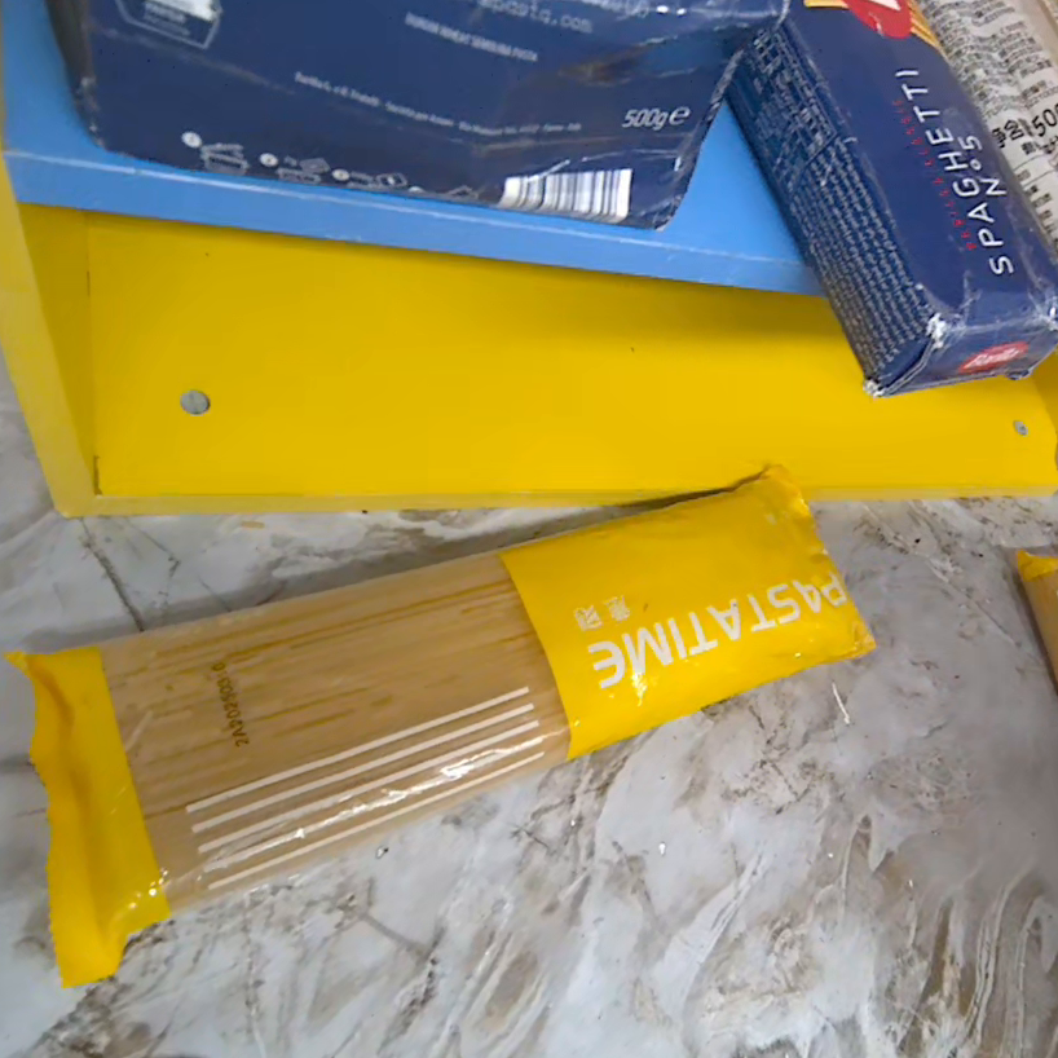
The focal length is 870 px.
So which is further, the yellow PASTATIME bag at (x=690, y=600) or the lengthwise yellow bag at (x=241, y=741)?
yellow PASTATIME bag
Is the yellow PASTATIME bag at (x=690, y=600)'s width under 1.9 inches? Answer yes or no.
No
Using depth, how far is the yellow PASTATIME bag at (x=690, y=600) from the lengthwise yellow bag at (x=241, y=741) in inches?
6.4
